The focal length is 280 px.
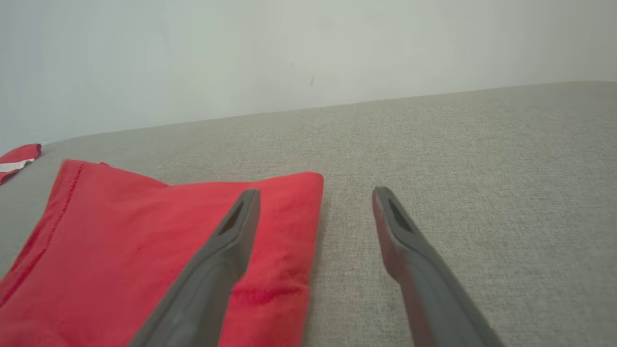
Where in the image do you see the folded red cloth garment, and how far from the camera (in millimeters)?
[129,236], 167 millimeters

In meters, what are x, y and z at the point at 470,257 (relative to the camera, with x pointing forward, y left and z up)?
(0.155, -0.096, -0.050)

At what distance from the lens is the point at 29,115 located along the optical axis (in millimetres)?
730

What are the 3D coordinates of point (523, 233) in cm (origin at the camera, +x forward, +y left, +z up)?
(15.9, -13.2, -3.6)

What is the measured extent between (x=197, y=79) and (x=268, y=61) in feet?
0.519

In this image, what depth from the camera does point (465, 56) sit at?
0.468m

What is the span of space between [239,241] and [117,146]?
0.416 m

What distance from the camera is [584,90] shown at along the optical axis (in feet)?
1.005

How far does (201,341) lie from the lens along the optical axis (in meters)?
0.062

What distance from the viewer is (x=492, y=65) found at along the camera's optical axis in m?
0.465

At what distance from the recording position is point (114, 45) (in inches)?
23.06

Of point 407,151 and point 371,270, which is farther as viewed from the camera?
point 407,151

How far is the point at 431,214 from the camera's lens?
0.185m

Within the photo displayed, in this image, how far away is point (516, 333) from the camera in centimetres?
12.1

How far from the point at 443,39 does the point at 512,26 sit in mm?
107

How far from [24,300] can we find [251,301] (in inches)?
5.12

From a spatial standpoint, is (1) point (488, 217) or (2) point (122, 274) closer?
(2) point (122, 274)

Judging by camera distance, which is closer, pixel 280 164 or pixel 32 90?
pixel 280 164
